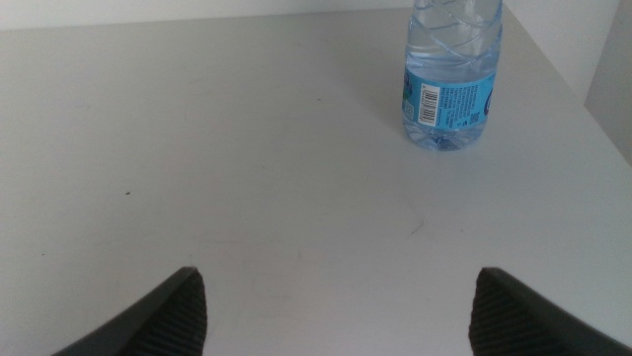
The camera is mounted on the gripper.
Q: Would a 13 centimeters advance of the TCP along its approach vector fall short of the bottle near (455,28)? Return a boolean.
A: true
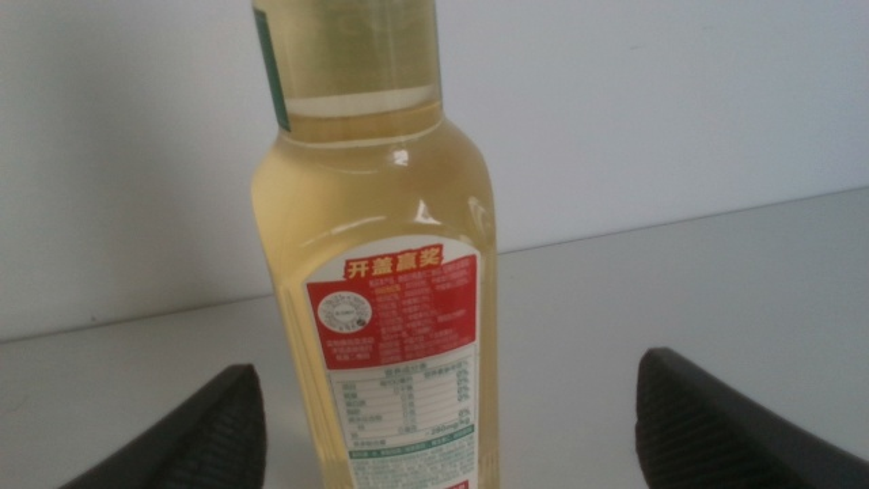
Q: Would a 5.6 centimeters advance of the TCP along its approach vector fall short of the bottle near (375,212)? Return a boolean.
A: false
